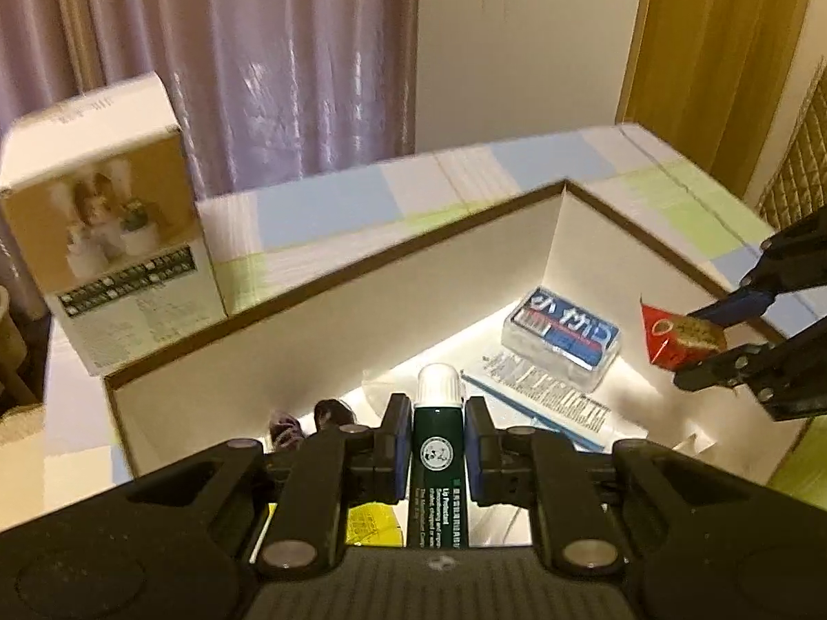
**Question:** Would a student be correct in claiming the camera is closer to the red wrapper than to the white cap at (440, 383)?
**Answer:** no

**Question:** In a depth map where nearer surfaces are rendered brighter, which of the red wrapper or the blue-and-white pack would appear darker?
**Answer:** the blue-and-white pack

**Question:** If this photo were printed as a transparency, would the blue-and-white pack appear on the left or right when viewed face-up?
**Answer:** right

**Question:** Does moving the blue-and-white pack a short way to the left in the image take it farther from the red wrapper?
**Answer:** yes

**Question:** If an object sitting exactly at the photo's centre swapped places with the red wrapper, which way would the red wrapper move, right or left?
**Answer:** left

